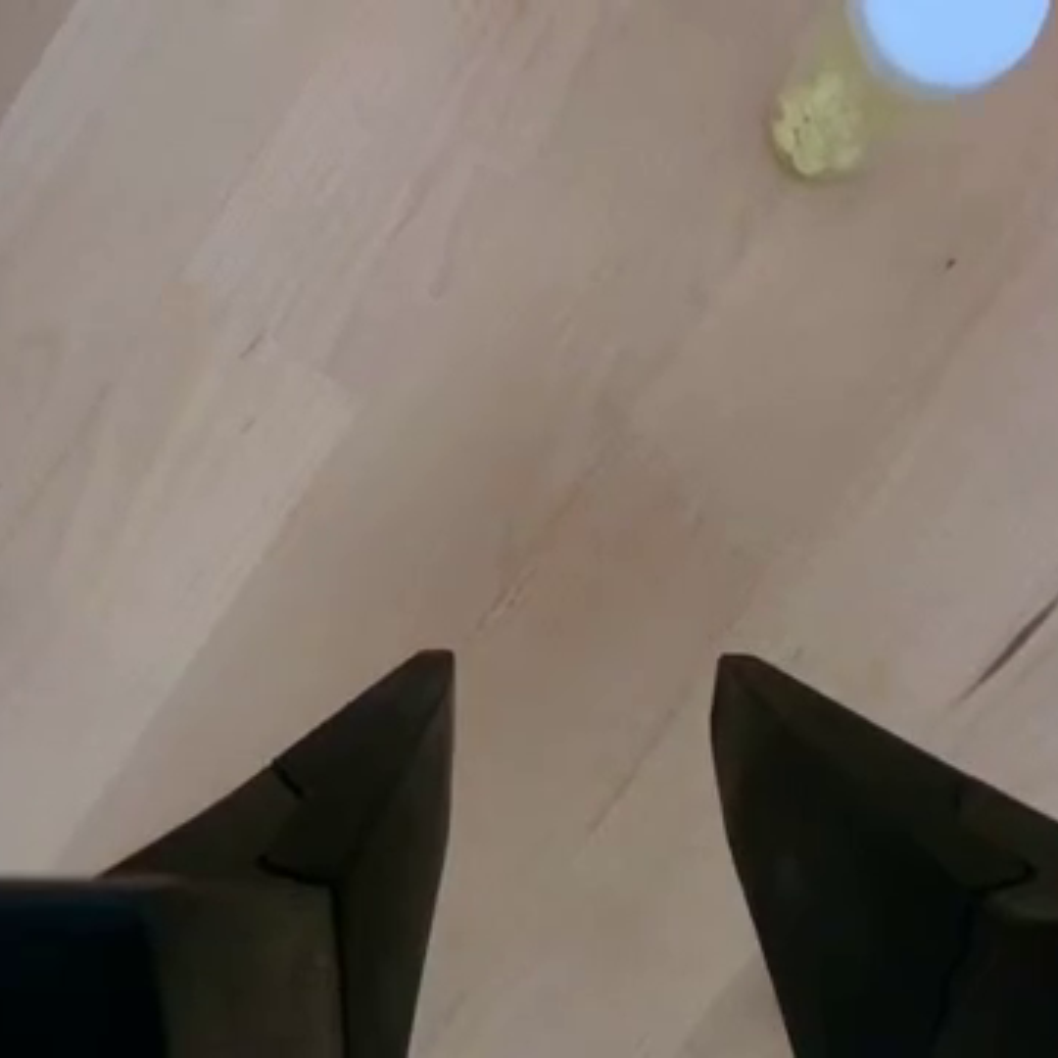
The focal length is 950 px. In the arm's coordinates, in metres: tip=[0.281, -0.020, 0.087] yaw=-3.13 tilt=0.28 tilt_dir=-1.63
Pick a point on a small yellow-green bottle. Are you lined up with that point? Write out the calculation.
Small yellow-green bottle: pixel (897, 54)
Where the gripper would land: (539, 596)
Offset right in the image ≈ 0.047 m
Offset up in the image ≈ 0.086 m
Image right, in the arm's axes = (cos(yaw), sin(yaw)) = (cos(-3.13), sin(-3.13)) = (-1.000, -0.012)
Image up, in the arm's axes = (-sin(yaw), cos(yaw)) = (0.012, -1.000)
Move = offset right · image right + offset up · image up = 0.047 · (-1.000, -0.012) + 0.086 · (0.012, -1.000) = (-0.046, -0.087) m
Goal = tip + move = (0.281, -0.020) + (-0.046, -0.087) = (0.235, -0.107) m
Distance to move = √((-0.046)² + (-0.087)²) = 0.098 m
Lined up (within 0.02 m)? 0.098 ≥ 0.02, so no
